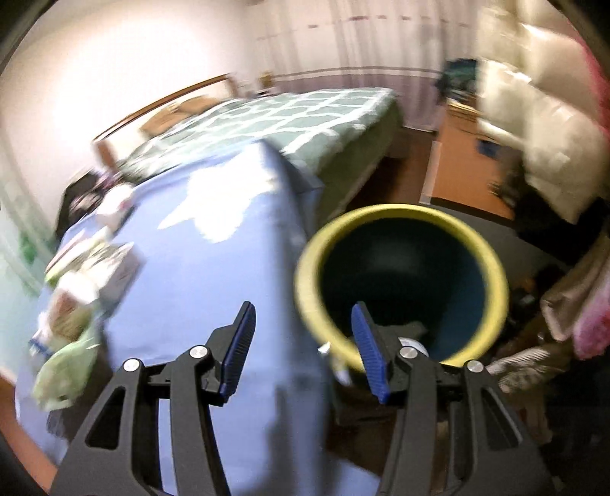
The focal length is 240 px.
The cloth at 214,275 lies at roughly 22.0 cm from the camera.
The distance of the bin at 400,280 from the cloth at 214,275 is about 28.2 cm.
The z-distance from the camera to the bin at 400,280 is 35.5 cm.
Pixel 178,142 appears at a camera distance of 159.1 cm.
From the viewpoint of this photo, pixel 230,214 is 28.8 cm away.
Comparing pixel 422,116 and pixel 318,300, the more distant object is pixel 422,116.
